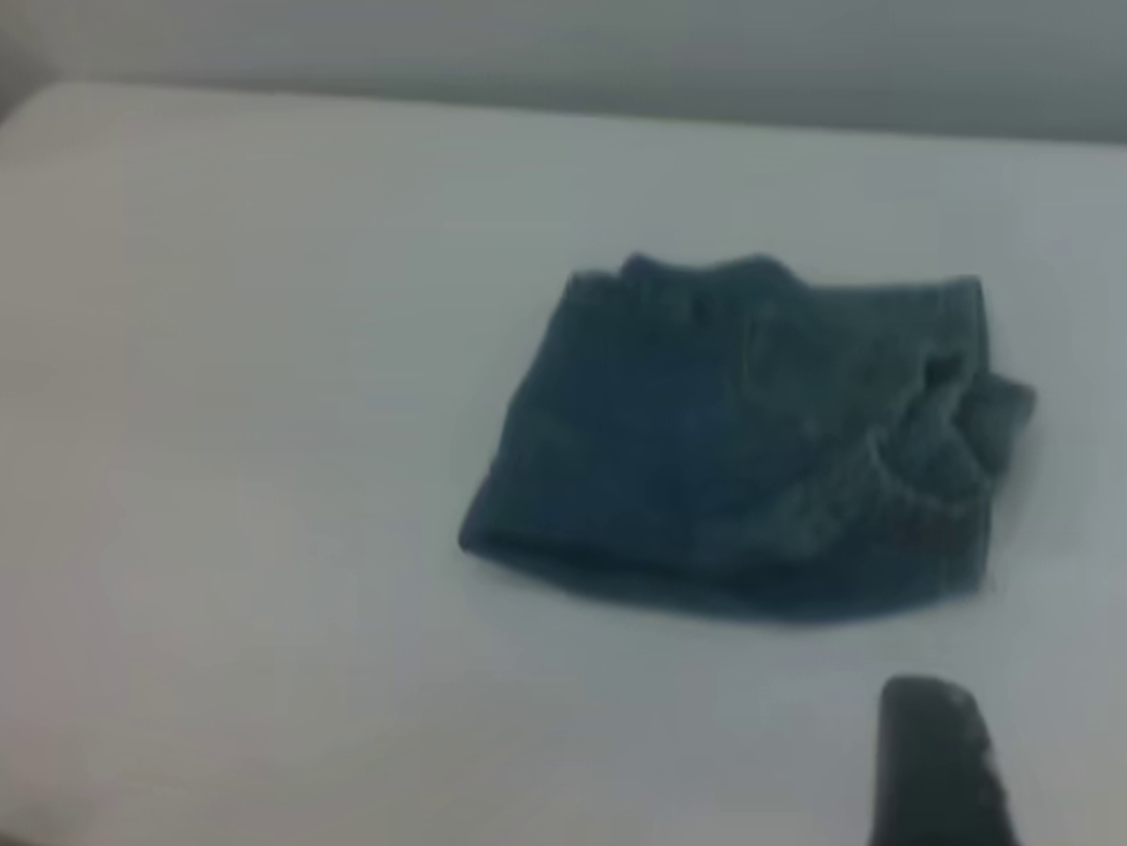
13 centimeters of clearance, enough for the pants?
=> No
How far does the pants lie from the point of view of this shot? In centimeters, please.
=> 69
